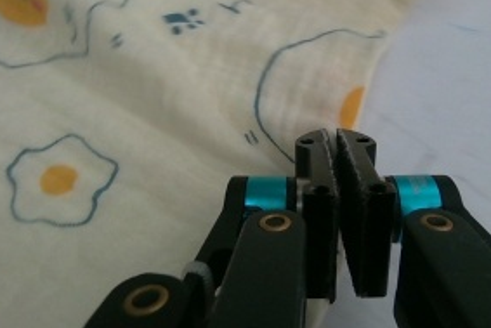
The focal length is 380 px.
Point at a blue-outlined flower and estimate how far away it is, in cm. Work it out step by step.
Location: (61, 174)
Opposite edges: (9, 180), (111, 180)
Size in pixels = 111 − 9 = 102 px
Real size ≈ 2.3 cm
Distance = focal length × real size ÷ size in pixels = 380 × 2.3 ÷ 102 = 8.6 cm
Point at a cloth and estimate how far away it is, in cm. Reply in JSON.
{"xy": [137, 65], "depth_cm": 10.3}
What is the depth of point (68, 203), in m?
0.093
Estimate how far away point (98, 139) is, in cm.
9.6
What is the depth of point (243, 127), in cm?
10.1
